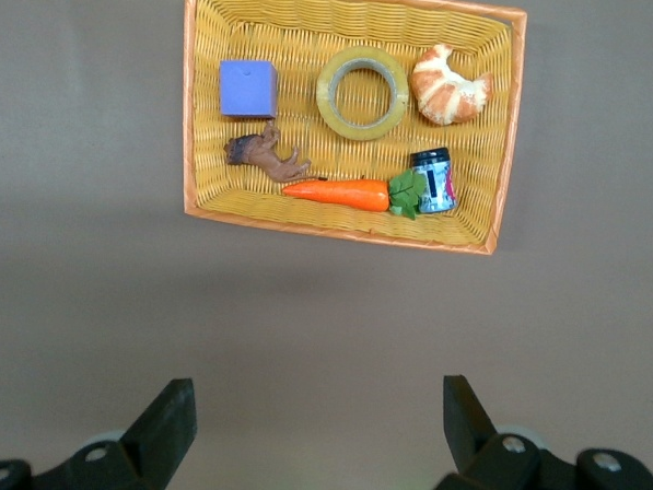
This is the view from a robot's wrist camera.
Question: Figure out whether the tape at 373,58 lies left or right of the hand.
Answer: right

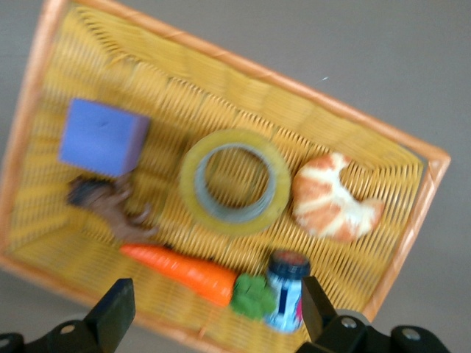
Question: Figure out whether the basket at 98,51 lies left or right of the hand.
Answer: left

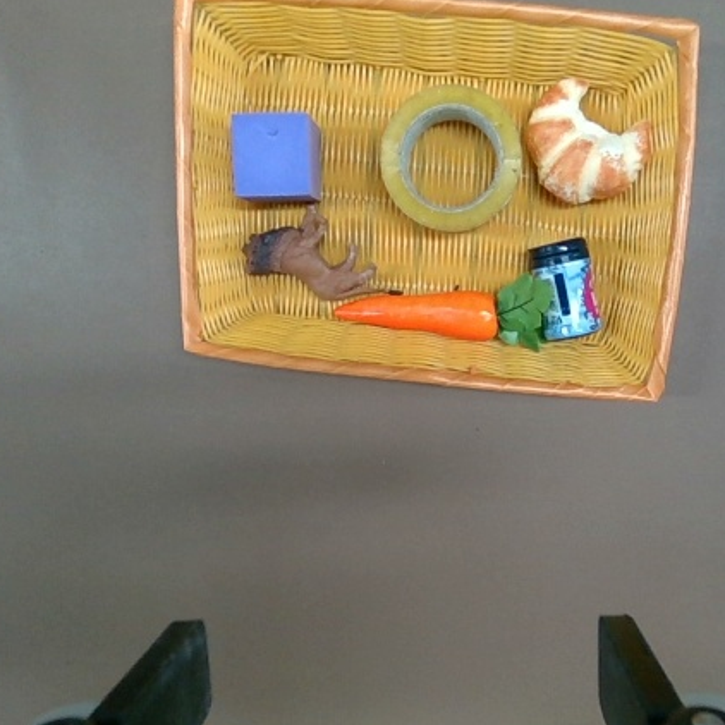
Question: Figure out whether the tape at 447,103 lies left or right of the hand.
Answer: right

